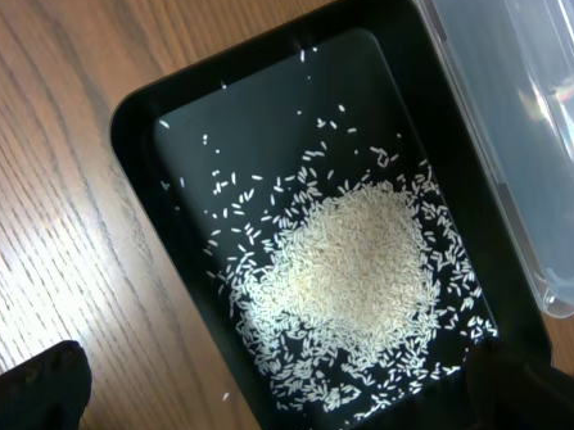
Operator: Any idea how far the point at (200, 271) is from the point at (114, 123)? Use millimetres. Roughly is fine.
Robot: 102 millimeters
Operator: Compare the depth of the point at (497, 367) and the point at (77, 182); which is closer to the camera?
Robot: the point at (497, 367)
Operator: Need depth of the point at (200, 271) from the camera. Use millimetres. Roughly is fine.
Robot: 263 millimeters
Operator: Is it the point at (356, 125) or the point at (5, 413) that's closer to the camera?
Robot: the point at (5, 413)
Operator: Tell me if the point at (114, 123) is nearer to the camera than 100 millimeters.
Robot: no
